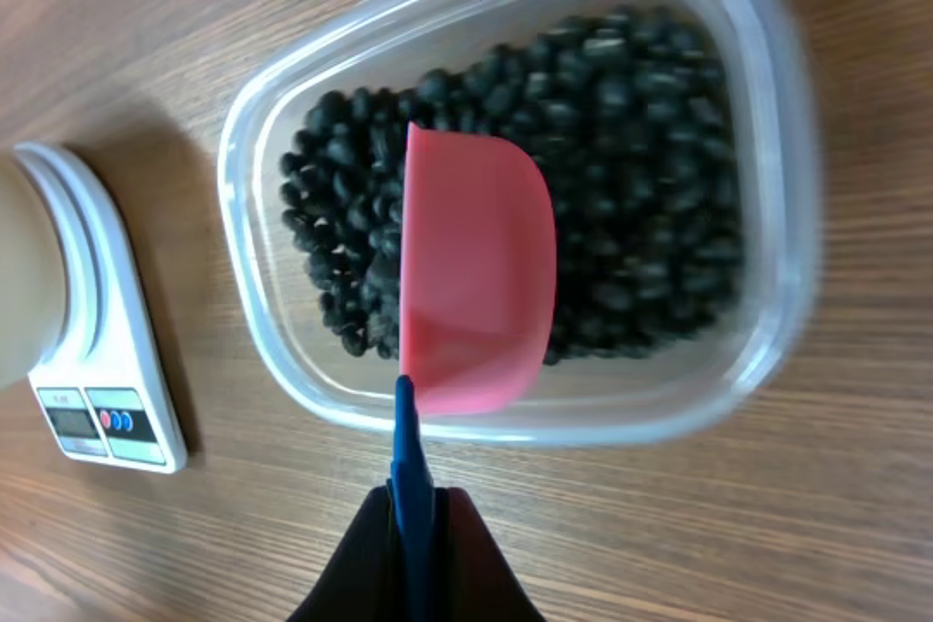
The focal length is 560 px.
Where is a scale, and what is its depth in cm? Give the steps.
Location: (99, 382)
Edge pixels: (33, 144), (121, 466)
Span in pixels = sqrt((121 - 33)^2 + (466 - 144)^2) = 334 px
Physical span: about 21.5 cm
Depth = focal length * physical span / span in pixels = 560 * 21.5 / 334 = 36.0 cm
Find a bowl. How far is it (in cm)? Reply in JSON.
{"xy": [336, 382], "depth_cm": 18.8}
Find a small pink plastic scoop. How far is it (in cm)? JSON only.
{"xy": [479, 256], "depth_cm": 11.8}
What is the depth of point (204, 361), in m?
0.34
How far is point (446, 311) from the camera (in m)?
0.12
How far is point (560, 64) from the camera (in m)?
0.15
